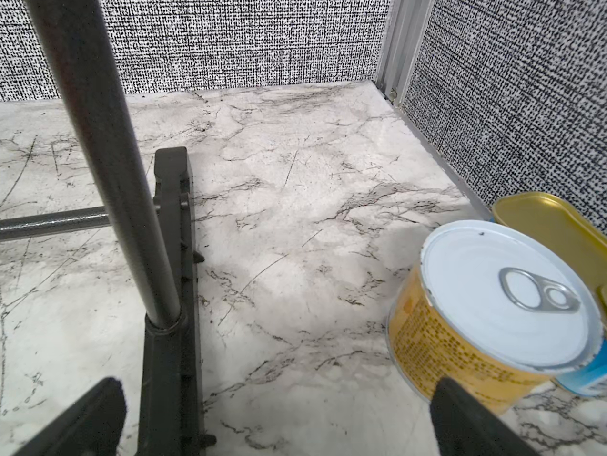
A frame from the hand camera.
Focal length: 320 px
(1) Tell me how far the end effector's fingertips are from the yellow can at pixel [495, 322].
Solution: I'd put it at 10.1 cm.
